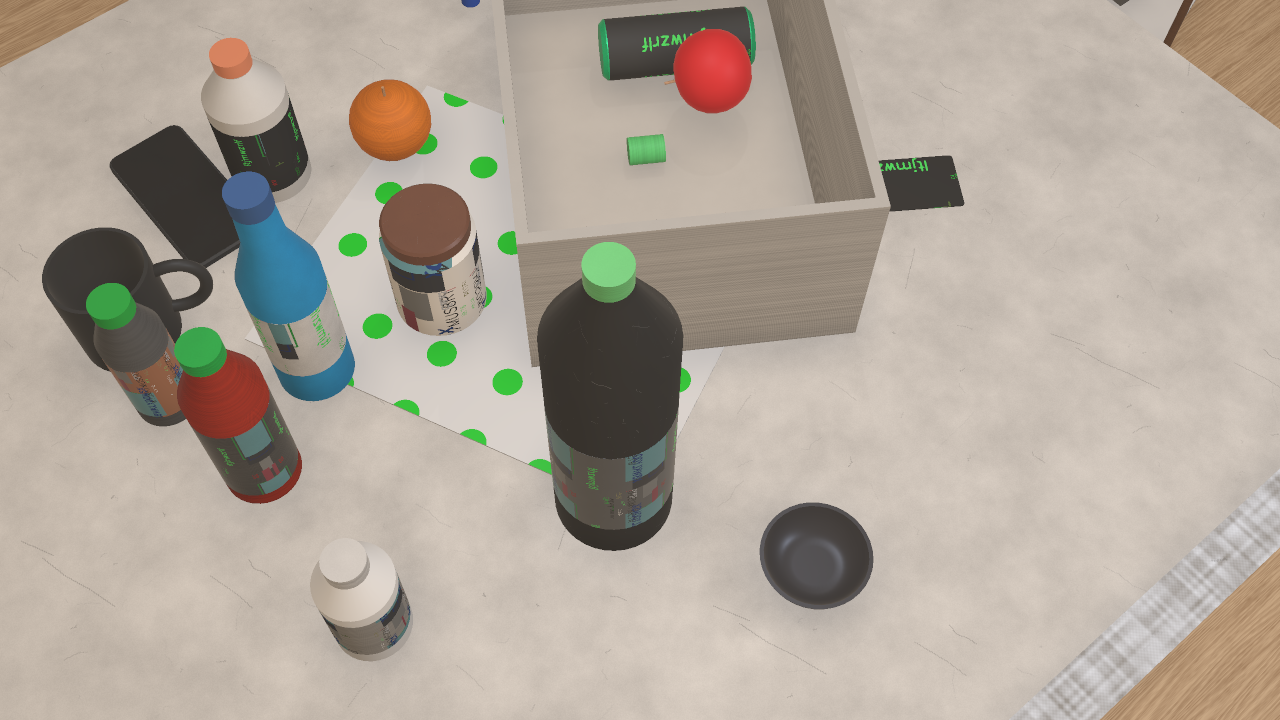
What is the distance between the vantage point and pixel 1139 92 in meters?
1.226

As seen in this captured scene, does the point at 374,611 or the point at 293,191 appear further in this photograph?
the point at 293,191

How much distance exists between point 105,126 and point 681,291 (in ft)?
1.815

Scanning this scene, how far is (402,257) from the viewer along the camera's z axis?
100.1 cm

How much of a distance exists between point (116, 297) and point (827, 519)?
0.526m

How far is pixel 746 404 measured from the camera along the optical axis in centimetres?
106.6

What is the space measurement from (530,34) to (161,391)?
47.2 centimetres

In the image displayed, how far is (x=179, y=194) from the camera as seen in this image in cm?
115.2

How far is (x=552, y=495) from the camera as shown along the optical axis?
1.027 meters

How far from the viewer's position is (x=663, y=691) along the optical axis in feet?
3.129

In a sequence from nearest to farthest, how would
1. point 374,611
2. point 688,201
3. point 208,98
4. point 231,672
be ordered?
1. point 374,611
2. point 231,672
3. point 208,98
4. point 688,201

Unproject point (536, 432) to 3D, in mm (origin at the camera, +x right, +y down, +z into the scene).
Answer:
(-79, 56, 1051)

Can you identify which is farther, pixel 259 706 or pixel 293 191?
pixel 293 191

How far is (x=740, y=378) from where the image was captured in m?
1.078

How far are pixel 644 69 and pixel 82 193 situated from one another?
490 millimetres

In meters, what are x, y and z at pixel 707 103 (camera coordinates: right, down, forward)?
(0.056, -0.214, 1.146)

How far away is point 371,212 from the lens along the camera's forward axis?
115.3cm
